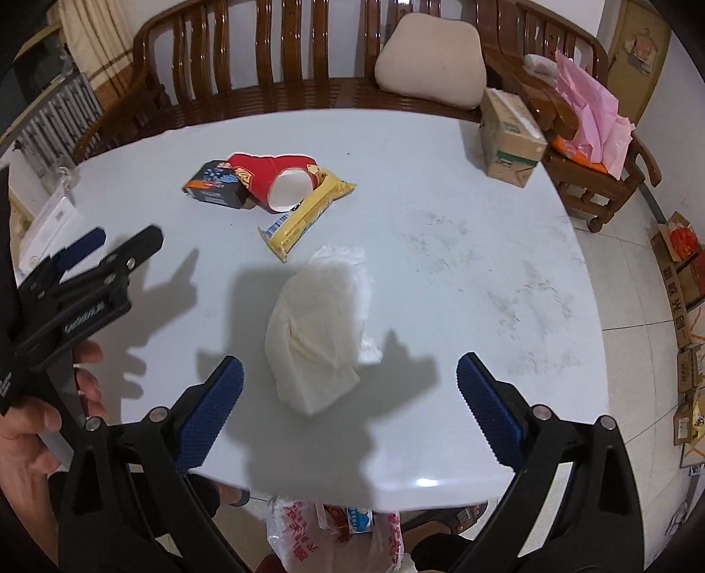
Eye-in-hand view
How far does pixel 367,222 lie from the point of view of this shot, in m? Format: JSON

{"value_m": 0.252}

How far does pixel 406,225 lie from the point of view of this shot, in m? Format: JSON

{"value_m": 0.250}

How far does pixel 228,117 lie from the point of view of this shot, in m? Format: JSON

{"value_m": 0.810}

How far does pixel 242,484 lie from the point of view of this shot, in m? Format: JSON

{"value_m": 0.153}

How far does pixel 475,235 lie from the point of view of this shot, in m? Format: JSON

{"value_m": 0.245}

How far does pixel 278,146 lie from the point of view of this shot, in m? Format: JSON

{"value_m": 0.318}

